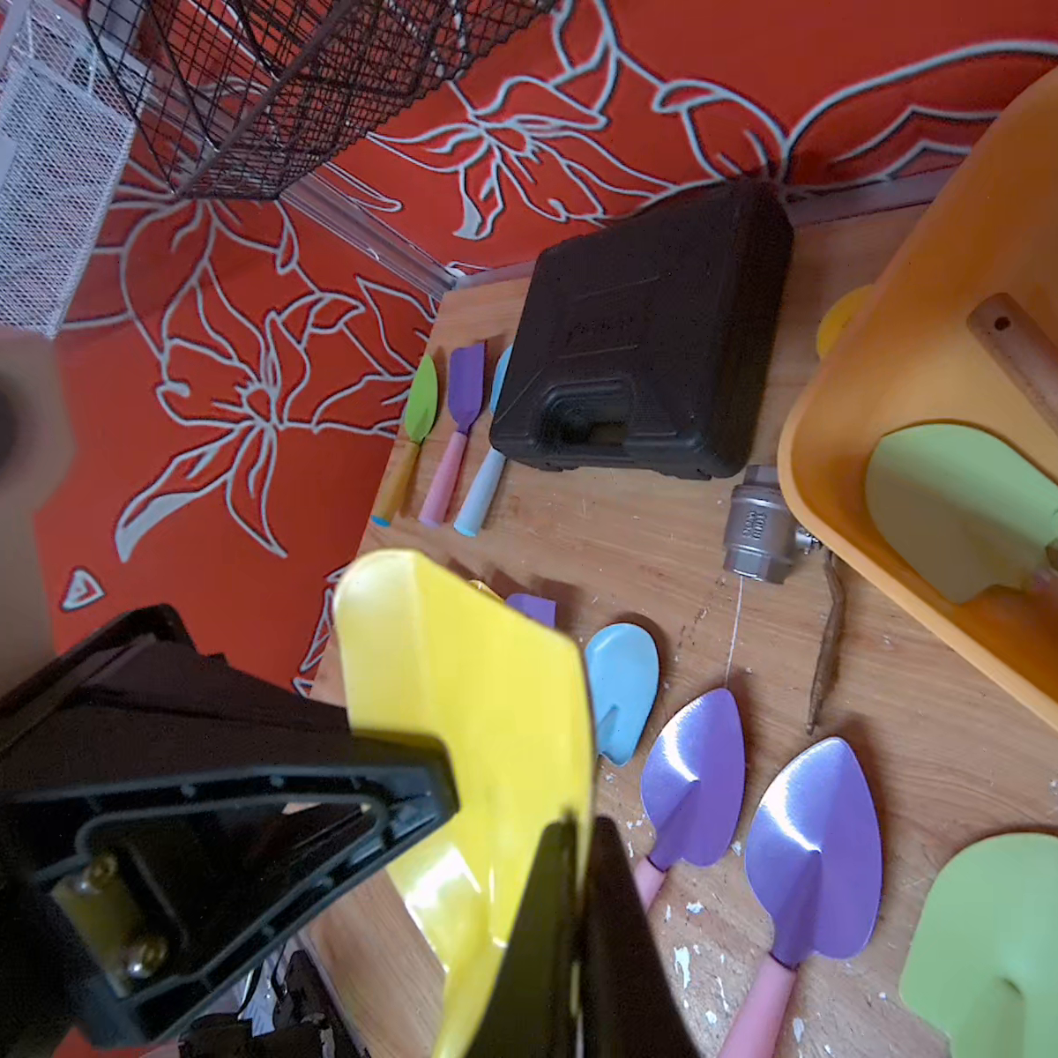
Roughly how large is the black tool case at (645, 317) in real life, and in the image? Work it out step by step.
True size ≈ 19.5 cm
Opposite edges: (615, 467), (670, 197)
Size in the image = √((670 − 615)² + (467 − 197)²) = 276 px
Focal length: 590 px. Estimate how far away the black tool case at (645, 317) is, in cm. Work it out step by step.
Depth = focal length × true size / size in the image = 590 × 19.5 / 276 = 41.7 cm
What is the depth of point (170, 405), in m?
0.66
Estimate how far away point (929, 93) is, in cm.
35.4
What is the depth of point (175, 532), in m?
0.68
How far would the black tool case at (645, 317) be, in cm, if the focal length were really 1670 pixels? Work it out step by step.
Depth = focal length × true size / size in the image = 1670 × 19.5 / 276 = 118.0 cm
